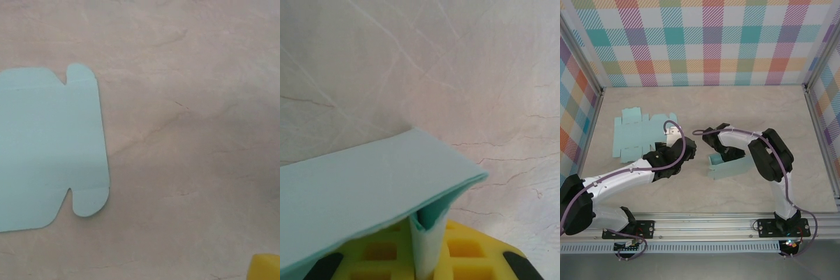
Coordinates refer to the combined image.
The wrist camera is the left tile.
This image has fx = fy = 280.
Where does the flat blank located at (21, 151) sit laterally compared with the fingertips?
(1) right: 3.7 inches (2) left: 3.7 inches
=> 2
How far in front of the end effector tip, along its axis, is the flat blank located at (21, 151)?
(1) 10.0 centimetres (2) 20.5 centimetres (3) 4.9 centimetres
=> 2
